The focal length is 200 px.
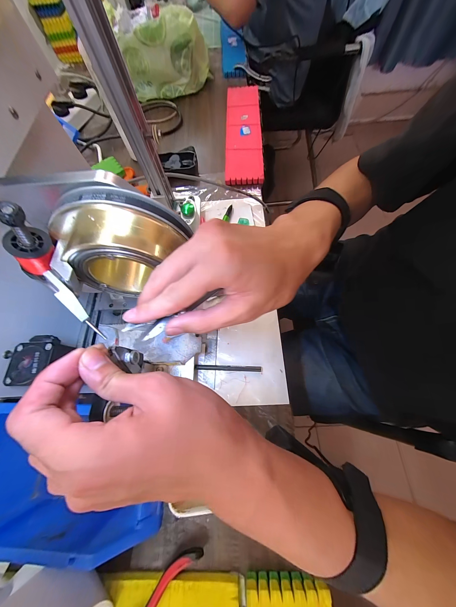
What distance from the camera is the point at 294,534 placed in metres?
0.12

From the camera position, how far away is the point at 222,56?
0.62 meters

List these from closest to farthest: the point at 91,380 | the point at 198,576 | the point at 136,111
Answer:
the point at 91,380 < the point at 198,576 < the point at 136,111

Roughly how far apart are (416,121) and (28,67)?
0.40 meters

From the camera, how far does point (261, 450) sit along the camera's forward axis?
12.4 cm

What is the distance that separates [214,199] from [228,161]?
0.10 metres

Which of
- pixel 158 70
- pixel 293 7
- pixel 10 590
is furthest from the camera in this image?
pixel 293 7

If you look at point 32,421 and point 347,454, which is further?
point 347,454

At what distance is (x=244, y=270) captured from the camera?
0.411ft

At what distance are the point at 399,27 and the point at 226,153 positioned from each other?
1.27 m

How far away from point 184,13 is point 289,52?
1.261ft

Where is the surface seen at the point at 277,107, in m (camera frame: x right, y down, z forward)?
(0.206, -0.812, 0.839)

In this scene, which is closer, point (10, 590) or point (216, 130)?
point (10, 590)

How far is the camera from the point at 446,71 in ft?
3.69

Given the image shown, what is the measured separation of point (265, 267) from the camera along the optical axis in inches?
5.13

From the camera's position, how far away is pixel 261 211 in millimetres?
407

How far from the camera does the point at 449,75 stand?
3.742ft

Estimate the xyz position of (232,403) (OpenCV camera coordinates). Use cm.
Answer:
(0.6, 13.6, 27.6)

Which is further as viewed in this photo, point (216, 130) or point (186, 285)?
point (216, 130)

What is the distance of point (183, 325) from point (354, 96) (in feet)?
3.51

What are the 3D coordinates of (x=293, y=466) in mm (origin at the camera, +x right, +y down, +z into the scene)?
(43, 106, 132)

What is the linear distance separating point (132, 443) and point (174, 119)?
0.70m

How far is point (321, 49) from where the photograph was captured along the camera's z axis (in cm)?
67.1
